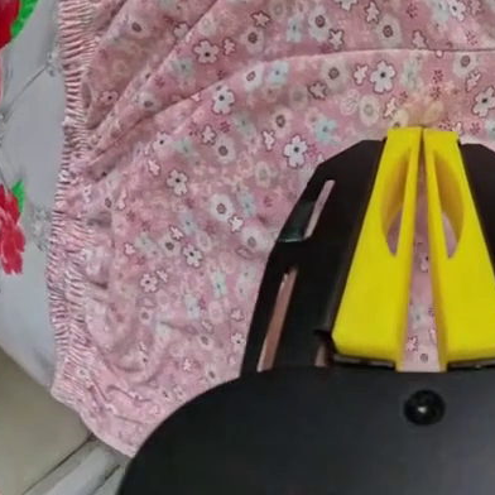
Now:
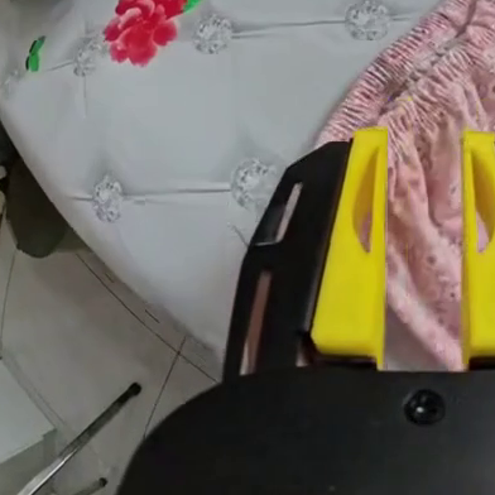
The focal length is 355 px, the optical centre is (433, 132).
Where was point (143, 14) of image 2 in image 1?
[3, 224]
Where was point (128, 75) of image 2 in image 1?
[18, 285]
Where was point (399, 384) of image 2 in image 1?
on the gripper
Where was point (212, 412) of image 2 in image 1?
on the gripper
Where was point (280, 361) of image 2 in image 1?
on the gripper
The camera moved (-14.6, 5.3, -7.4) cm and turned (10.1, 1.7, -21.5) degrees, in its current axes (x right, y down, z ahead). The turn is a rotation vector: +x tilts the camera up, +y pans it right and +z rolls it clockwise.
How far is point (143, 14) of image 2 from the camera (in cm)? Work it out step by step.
In image 1: (3, 224)
Lens distortion: too large to triangulate
Depth by eye ≈ 20.7 cm
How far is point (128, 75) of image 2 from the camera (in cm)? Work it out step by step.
In image 1: (18, 285)
Lens distortion: too large to triangulate
Depth by eye ≈ 19.4 cm
